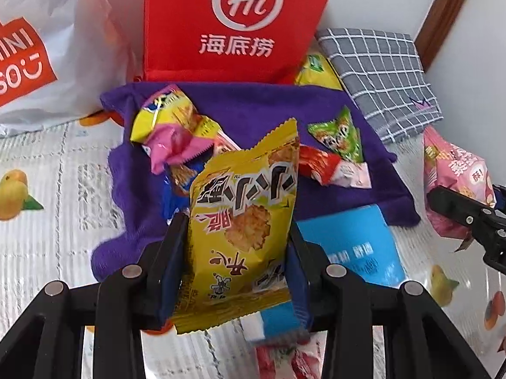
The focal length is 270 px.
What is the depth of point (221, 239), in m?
0.096
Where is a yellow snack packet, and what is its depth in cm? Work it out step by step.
Position in the image: (243, 195)
Endpoints: (189, 222), (288, 229)
Size in the image = √((288 - 189)² + (229 - 222)²) = 99 px
Real size ≈ 3.8 cm
Distance from the camera = focal length × real size / size in the image = 270 × 3.8 / 99 = 10.4 cm
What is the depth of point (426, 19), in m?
0.515
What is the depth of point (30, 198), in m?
0.223
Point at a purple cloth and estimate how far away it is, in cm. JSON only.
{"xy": [248, 110], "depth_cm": 37.0}
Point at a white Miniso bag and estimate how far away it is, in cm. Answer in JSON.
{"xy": [21, 38], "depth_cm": 17.9}
